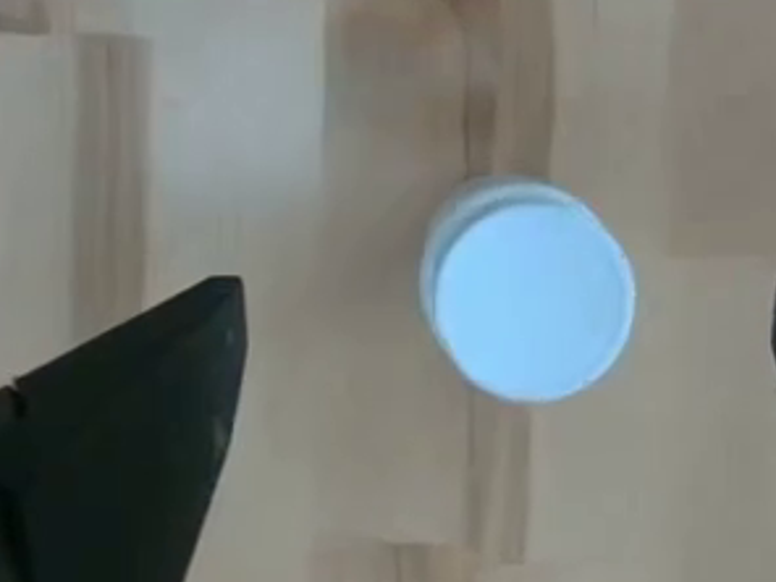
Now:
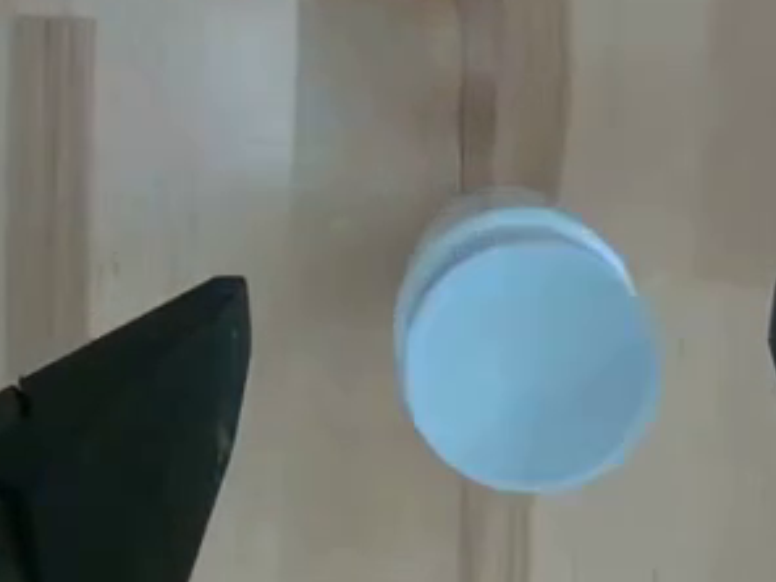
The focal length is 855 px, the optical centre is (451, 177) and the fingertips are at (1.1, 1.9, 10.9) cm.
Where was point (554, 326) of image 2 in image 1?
[555, 269]
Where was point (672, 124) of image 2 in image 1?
[644, 122]
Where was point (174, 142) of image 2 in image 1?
[219, 145]
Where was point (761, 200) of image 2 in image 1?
[720, 185]
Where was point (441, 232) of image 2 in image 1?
[453, 208]
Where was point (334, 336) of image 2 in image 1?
[358, 308]
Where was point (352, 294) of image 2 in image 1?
[374, 271]
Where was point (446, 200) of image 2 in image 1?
[454, 186]
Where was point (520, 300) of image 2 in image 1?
[528, 250]
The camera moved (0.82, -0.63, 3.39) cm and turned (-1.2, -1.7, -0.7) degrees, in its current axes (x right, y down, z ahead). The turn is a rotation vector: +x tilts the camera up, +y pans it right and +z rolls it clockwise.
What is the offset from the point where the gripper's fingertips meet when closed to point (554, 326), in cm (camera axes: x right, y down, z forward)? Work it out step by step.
In image 1: (555, 269)
Lens distortion: small
Corrected for the turn = (555, 269) rotated by (1.2, 1.7, 0.7) degrees = (580, 253)
Parallax in y = 253 − 326 = -73 px
Pixels from centre = 253 − 177 = 76 px
Depth = (focal length × move down − pixels from centre × move ahead) / parallax = (855 × (-0.63) − 76 × 3.39) / (-73) = (-538.65 − 257.64) / (-73) = -796.29 / (-73) = 10.9 cm
Right of the camera = (x − centre x) × depth / focal length = (554 − 451) × 10.9 / 855 = 1.3 cm
Down from the camera = (y − centre y) × depth / focal length = (326 − 177) × 10.9 / 855 = 1.9 cm
From the fingertips = (right, down, depth) − fingertips = (1.3, 1.9, 10.9) − (1.1, 1.9, 10.9) = (0.2, 0.0, 0.0) cm
Is that point where the fingertips would close? yes
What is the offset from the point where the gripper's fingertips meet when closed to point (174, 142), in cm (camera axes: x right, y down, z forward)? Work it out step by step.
In image 1: (219, 145)
Lens distortion: small
Corrected for the turn = (219, 145) rotated by (1.2, 1.7, 0.7) degrees = (246, 125)
Parallax in x = 246 − 174 = 72 px
Pixels from centre = 246 − 451 = -205 px
Depth = (focal length × move right − pixels from centre × move ahead) / parallax = (855 × 0.82 − (-205) × 3.39) / 72 = (701.1 − (-694.95)) / 72 = 1396.05 / 72 = 19.4 cm
Right of the camera = (x − centre x) × depth / focal length = (174 − 451) × 19.4 / 855 = -6.3 cm
Down from the camera = (y − centre y) × depth / focal length = (142 − 177) × 19.4 / 855 = -0.8 cm
From the fingertips = (right, down, depth) − fingertips = (-6.3, -0.8, 19.4) − (1.1, 1.9, 10.9) = (-7.4, -2.7, 8.5) cm
Is that point where the fingertips would close? no
